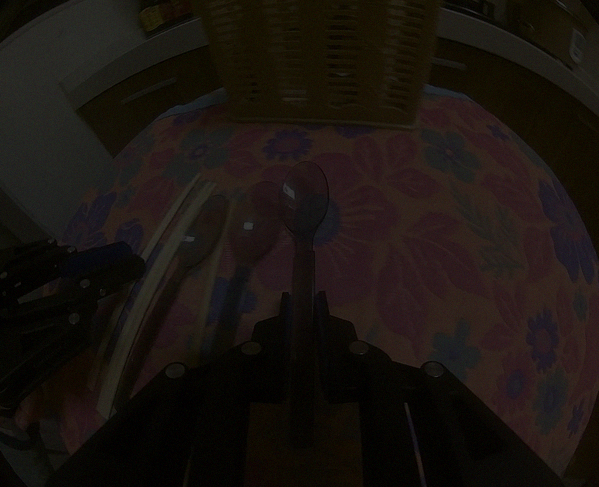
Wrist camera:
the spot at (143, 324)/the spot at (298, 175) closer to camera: the spot at (143, 324)
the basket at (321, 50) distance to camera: 14 centimeters
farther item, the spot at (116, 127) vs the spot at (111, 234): the spot at (116, 127)
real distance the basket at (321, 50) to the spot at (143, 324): 23 centimeters
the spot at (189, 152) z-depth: 21 centimeters
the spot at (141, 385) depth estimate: 11 centimeters
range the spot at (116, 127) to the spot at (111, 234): 41 centimeters
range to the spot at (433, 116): 20 centimeters
